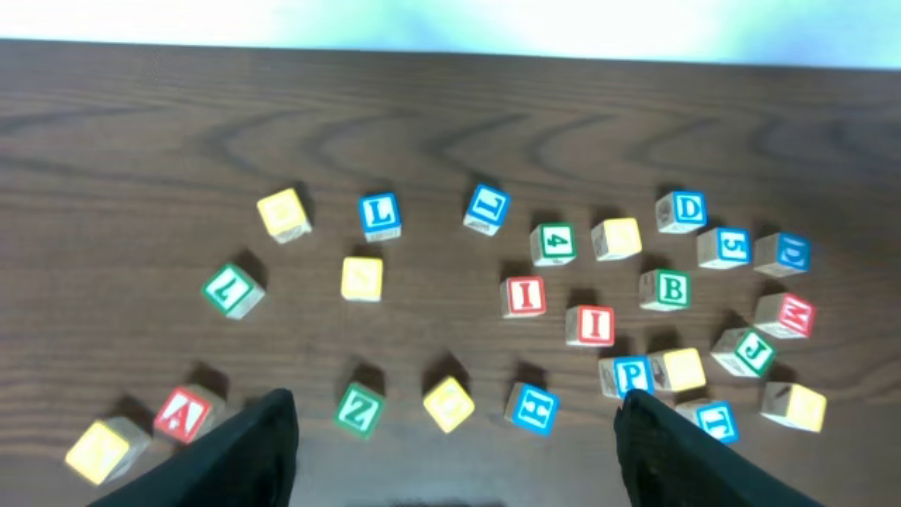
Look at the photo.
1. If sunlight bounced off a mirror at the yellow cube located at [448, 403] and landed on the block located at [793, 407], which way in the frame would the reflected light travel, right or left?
right
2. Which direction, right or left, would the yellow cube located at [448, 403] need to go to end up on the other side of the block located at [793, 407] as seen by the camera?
right
